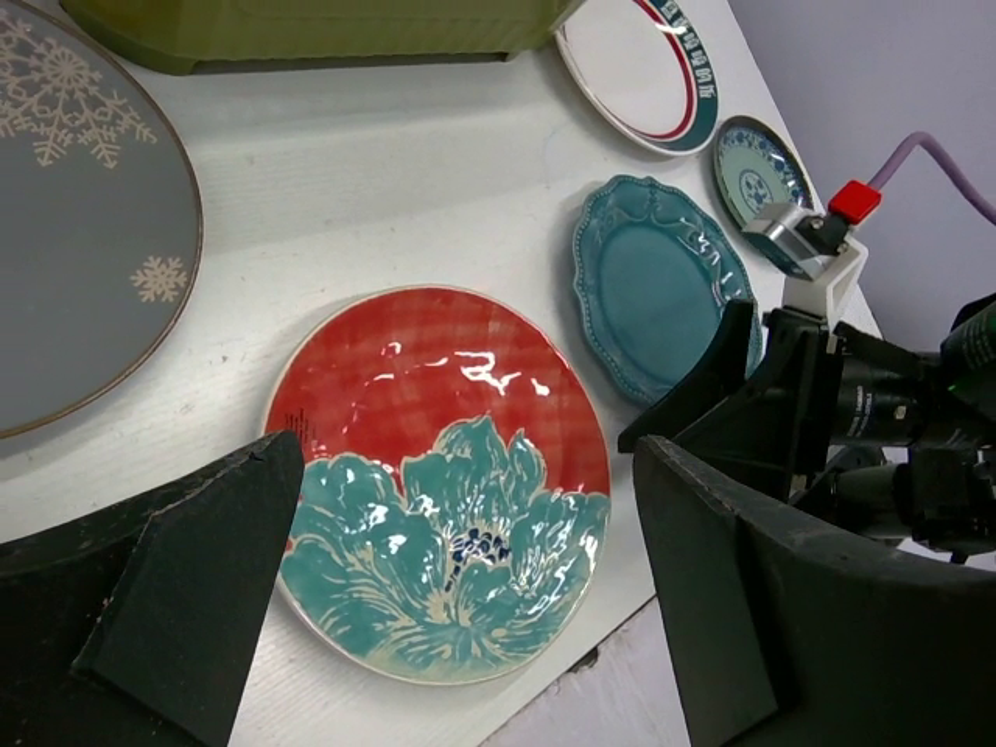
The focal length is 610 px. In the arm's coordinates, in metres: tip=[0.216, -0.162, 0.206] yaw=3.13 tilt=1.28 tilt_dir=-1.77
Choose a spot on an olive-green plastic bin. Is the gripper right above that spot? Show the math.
Olive-green plastic bin: pixel (164, 35)
Spot straight below the gripper: (271, 522)
Offset right in the image ≈ -0.091 m
Offset up in the image ≈ 0.222 m
Image right, in the arm's axes = (cos(yaw), sin(yaw)) = (cos(3.13), sin(3.13)) = (-1.000, 0.012)
Image up, in the arm's axes = (-sin(yaw), cos(yaw)) = (-0.012, -1.000)
Move = offset right × image right + offset up × image up = -0.091 × (-1.000, 0.012) + 0.222 × (-0.012, -1.000) = (0.088, -0.223) m
Goal = tip + move = (0.216, -0.162) + (0.088, -0.223) = (0.304, -0.385) m
Distance to move = √(0.088² + (-0.223)²) = 0.240 m
Lined up (within 0.02 m)? 0.240 ≥ 0.02, so no
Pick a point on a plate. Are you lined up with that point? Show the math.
Plate: pixel (447, 533)
Spot straight below the gripper: (271, 522)
Offset right in the image ≈ 0.093 m
Offset up in the image ≈ -0.001 m
Image right, in the arm's axes = (cos(yaw), sin(yaw)) = (cos(3.13), sin(3.13)) = (-1.000, 0.012)
Image up, in the arm's axes = (-sin(yaw), cos(yaw)) = (-0.012, -1.000)
Move = offset right × image right + offset up × image up = 0.093 × (-1.000, 0.012) + (-0.001) × (-0.012, -1.000) = (-0.093, 0.002) m
Goal = tip + move = (0.216, -0.162) + (-0.093, 0.002) = (0.123, -0.160) m
Distance to move = √((-0.093)² + 0.002²) = 0.093 m
Lined up (within 0.02 m)? 0.093 ≥ 0.02, so no
